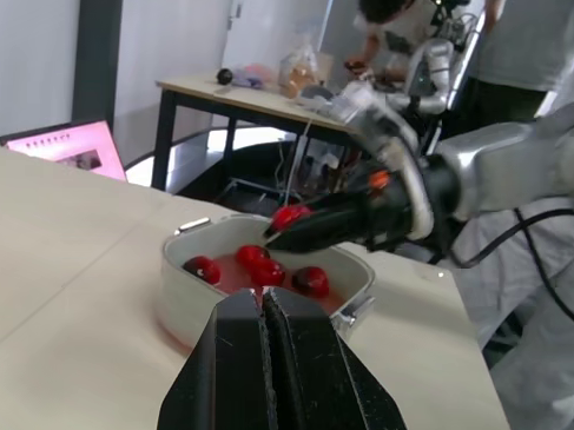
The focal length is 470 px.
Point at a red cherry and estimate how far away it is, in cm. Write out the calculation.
Pixel: (204, 268)
Edges: (189, 259), (219, 277)
Size in the image = sqrt((219 - 189)^2 + (277 - 259)^2) = 35 px
Real size ≈ 2.9 cm
Distance from the camera = focal length * real size / size in the image = 470 * 2.9 / 35 = 38.9 cm
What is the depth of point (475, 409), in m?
0.372
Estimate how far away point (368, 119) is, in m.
0.324
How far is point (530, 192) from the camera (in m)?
0.335
